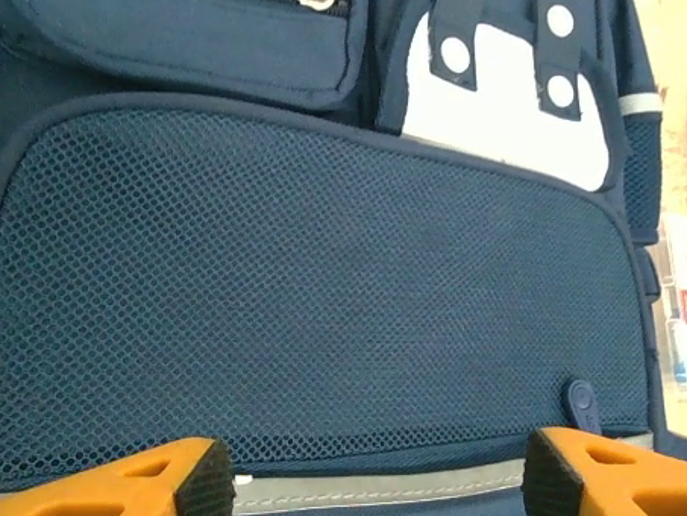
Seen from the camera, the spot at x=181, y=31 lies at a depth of 180 mm.
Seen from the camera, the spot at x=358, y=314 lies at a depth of 185 mm.
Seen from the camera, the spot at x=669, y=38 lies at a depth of 484 mm.
